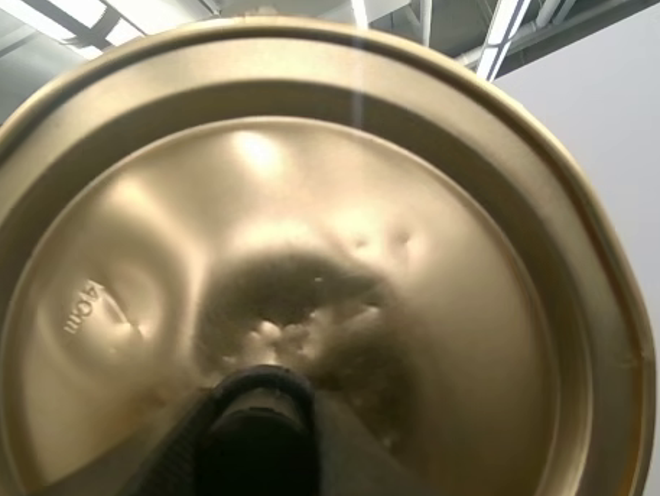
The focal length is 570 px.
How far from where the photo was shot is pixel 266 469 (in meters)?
0.108

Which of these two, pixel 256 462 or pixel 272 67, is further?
pixel 272 67

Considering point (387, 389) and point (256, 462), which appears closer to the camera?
point (256, 462)

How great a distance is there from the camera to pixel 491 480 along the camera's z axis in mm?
157

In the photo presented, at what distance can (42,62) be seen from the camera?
10.742ft

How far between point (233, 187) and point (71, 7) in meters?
2.098

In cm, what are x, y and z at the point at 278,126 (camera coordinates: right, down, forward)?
(-1.4, -3.4, 15.8)

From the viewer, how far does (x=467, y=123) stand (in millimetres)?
151

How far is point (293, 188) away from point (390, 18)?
14.410 feet

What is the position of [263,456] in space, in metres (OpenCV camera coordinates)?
(-0.013, 0.040, 0.107)

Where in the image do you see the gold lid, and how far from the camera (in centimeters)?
(330, 207), 15.7 centimeters

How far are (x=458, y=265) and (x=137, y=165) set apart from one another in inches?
3.66

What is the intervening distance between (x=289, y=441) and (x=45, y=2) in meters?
2.110

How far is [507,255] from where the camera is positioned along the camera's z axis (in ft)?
0.515

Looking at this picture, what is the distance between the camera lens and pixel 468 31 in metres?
4.651

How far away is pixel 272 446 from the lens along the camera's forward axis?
10.7 centimetres

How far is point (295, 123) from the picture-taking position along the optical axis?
158 millimetres
